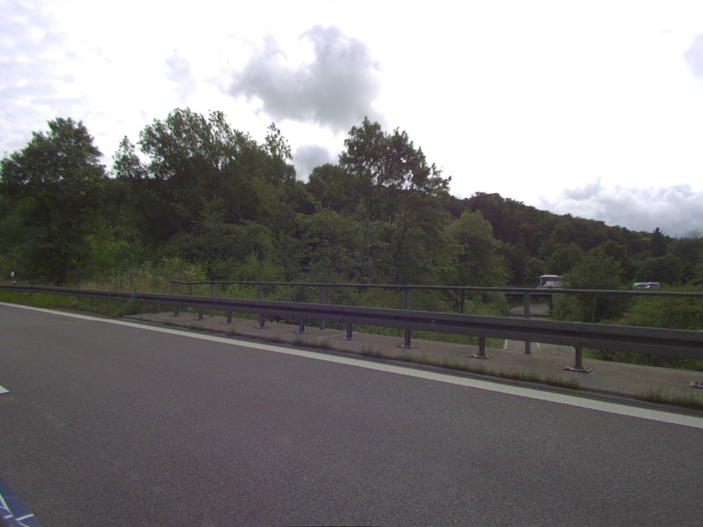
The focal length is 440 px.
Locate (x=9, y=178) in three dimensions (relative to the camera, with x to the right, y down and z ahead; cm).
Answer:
(-2339, -565, 2919)

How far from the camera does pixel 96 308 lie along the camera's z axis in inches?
606

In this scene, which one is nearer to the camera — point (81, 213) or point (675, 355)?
point (675, 355)

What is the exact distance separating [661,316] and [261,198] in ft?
103

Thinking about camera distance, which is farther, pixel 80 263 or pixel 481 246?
pixel 481 246

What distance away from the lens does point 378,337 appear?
16379 mm

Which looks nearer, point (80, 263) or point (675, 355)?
point (675, 355)

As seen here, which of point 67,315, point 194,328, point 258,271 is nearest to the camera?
point 194,328

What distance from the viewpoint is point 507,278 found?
52.0m

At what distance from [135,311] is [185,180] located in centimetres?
2553

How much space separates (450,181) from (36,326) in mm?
33568

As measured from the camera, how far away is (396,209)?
38.0m

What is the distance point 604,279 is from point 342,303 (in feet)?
166

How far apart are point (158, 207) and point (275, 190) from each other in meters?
10.4

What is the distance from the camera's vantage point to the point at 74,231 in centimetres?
3026

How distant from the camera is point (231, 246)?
29747 mm

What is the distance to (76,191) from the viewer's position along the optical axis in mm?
29431

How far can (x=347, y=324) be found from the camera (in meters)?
8.00

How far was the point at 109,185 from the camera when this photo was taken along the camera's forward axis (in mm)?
31951

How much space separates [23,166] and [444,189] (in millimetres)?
32368

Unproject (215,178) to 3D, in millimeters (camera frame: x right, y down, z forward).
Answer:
(-11715, -7084, 37392)

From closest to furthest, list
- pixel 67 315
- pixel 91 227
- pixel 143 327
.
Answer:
pixel 143 327, pixel 67 315, pixel 91 227

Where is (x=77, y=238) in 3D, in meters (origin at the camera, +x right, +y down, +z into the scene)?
(-20.25, -1.83, 31.78)
